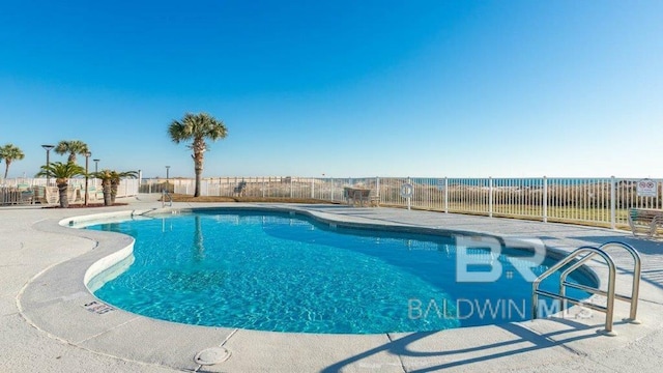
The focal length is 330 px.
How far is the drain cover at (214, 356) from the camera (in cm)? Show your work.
Edges: (194, 359), (231, 353)
True size ≈ 23.2 cm
Apparent size = √((231 - 194)² + (359 - 353)²) = 37 px
Distance = focal length × true size / apparent size = 330 × 23.2 / 37 = 206.9 cm
